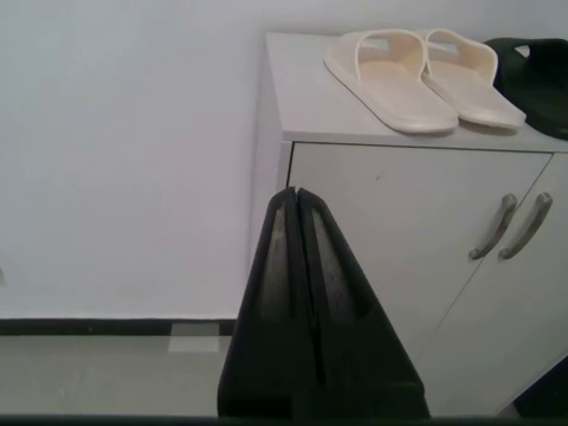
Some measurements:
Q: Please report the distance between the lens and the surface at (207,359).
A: 0.953 m
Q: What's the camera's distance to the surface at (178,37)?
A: 0.551 m
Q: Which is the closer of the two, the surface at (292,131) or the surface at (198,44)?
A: the surface at (292,131)
